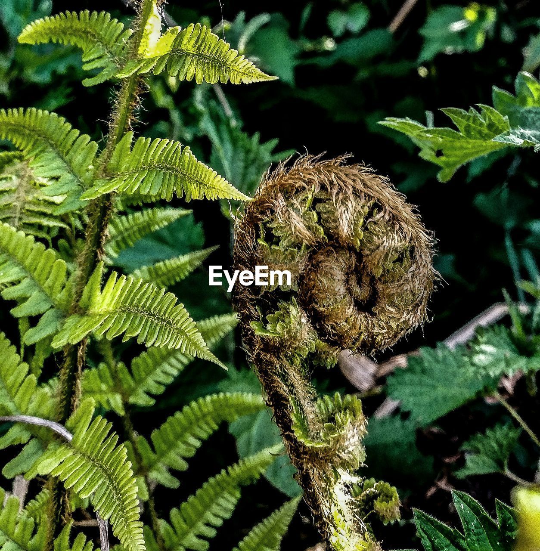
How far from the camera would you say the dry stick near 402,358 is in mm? 265 mm
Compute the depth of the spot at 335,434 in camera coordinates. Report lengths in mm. 153 mm
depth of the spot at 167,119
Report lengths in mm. 257 mm
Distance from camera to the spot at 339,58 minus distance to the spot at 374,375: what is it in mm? 45 mm
